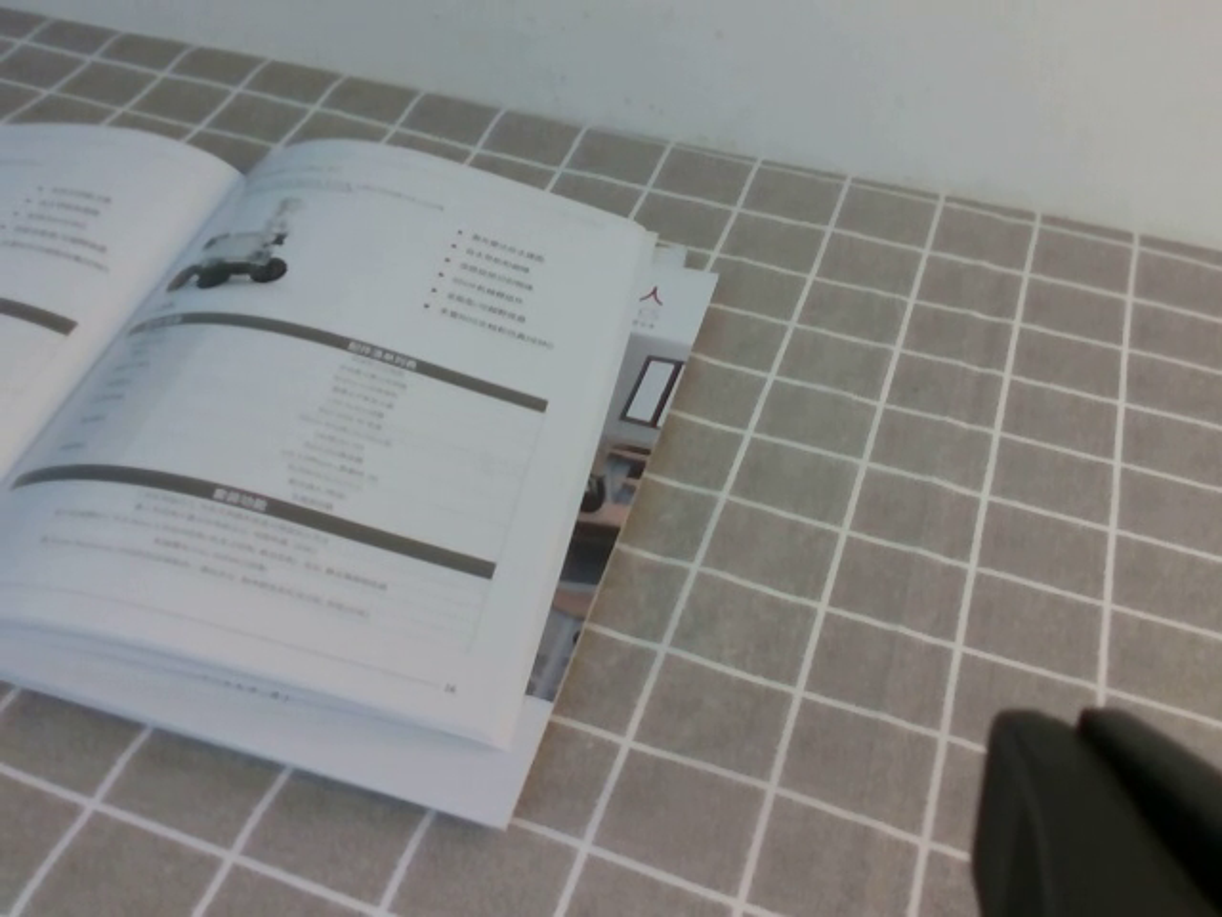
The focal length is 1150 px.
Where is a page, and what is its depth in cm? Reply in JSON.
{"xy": [312, 478], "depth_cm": 40.6}
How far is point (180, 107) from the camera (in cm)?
62.6
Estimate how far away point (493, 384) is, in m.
0.46
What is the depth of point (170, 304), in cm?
48.0
